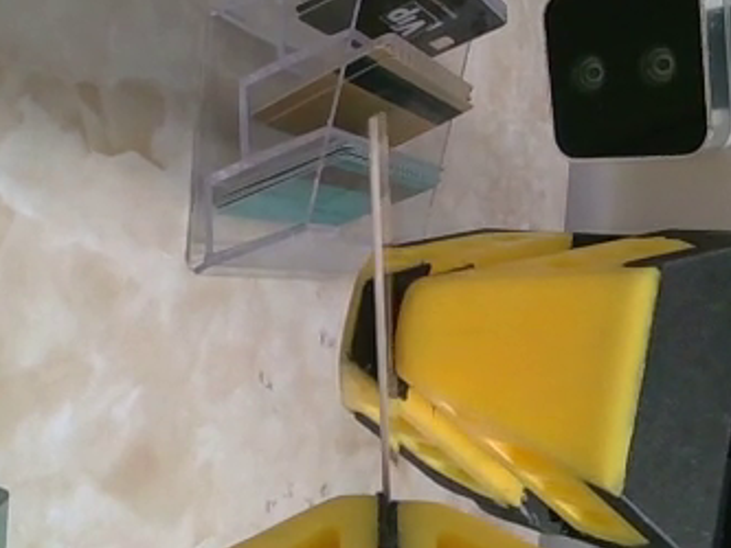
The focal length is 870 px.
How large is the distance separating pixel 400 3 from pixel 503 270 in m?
0.197

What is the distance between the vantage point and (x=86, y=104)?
0.257 meters

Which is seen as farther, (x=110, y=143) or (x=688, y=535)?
(x=110, y=143)

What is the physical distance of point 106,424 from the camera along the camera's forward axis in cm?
27.4

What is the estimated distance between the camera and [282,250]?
14.11 inches

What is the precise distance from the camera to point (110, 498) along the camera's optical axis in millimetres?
279

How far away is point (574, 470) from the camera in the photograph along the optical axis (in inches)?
5.12

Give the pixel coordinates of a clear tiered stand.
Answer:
(222, 235)

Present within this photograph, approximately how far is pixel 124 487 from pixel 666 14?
215 mm

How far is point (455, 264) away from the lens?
0.489 feet

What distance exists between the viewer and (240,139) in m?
0.301

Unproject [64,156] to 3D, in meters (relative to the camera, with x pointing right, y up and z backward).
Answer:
(-0.087, 0.034, -0.250)

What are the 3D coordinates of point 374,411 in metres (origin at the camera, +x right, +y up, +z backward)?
(0.002, -0.023, -0.145)

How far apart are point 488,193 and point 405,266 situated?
1.515 ft

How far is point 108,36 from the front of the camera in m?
0.262

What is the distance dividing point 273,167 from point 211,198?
28 millimetres

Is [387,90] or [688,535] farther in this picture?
[387,90]
